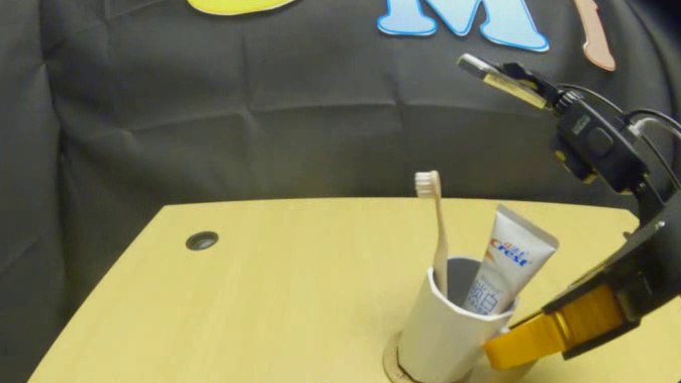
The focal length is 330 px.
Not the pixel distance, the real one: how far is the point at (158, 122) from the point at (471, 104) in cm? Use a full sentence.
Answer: The real-world distance between the point at (158, 122) and the point at (471, 104) is approximately 67.7 cm.
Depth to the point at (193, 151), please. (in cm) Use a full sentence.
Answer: From where the picture was taken, the point at (193, 151) is about 66.1 cm away.
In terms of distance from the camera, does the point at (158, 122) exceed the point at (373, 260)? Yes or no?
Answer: yes
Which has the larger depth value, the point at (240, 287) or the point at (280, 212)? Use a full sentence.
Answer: Between the point at (280, 212) and the point at (240, 287), the one that lies farther from the camera is the point at (280, 212).
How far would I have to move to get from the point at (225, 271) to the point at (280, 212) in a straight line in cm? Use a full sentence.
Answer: The segment joining the point at (225, 271) and the point at (280, 212) has a length of 20.4 cm.
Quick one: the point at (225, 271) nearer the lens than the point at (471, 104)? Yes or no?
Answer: yes
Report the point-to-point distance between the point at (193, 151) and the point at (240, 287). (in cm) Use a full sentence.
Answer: Taking depth into account, the point at (193, 151) and the point at (240, 287) are 40.2 cm apart.
